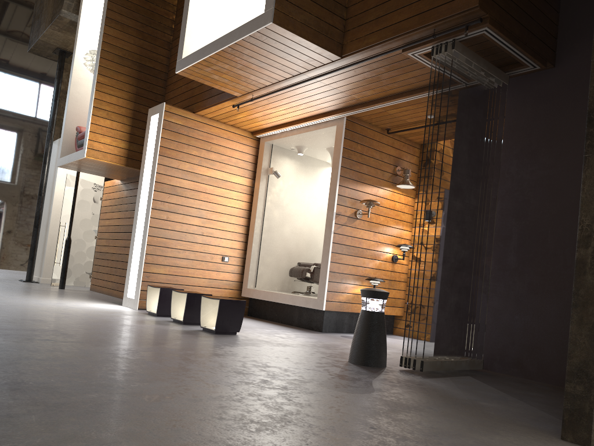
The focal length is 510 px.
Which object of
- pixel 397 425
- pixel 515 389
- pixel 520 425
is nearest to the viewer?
pixel 397 425

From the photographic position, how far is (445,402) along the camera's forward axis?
11.1 feet

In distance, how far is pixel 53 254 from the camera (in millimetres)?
11143

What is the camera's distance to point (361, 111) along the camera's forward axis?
6.79m

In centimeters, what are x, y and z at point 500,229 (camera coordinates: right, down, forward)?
(211, -20, 531)

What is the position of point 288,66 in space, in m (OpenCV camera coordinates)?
(-0.10, -2.05, 5.79)

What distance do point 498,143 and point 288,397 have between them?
3535 mm

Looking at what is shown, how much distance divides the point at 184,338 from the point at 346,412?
2565 mm

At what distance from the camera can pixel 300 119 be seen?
7.65 meters

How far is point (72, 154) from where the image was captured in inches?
339

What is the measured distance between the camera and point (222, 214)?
8.31 m

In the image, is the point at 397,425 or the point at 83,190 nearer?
the point at 397,425

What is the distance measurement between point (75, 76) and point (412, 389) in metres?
8.51

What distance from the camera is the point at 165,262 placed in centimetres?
770

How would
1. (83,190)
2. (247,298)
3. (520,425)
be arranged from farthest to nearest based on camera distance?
(83,190), (247,298), (520,425)

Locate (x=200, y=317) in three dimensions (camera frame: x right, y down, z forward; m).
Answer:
(-1.10, 0.78, 5.87)

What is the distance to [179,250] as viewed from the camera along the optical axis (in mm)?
7845

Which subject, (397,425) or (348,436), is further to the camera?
(397,425)

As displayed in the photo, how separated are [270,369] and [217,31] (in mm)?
4653

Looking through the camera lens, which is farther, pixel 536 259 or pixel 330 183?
pixel 330 183

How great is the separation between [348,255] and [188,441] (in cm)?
542

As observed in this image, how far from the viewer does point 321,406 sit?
9.45 ft

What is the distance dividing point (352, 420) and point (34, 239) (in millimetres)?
10294
